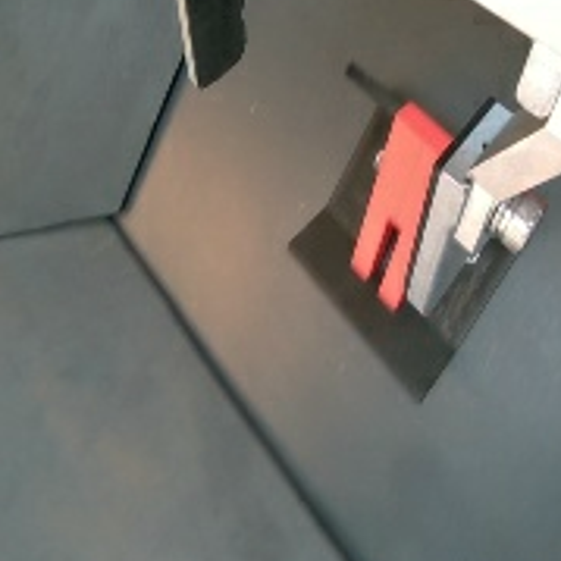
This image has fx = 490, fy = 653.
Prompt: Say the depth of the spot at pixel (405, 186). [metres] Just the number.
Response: 0.278

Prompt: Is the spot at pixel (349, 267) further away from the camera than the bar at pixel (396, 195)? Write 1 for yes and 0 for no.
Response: 1

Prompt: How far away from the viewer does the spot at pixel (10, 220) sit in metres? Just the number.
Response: 0.470

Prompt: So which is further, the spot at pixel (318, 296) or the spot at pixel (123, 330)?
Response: spot at pixel (123, 330)

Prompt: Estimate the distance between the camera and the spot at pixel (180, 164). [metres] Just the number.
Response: 0.440

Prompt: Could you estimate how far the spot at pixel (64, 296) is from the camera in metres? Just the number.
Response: 0.450

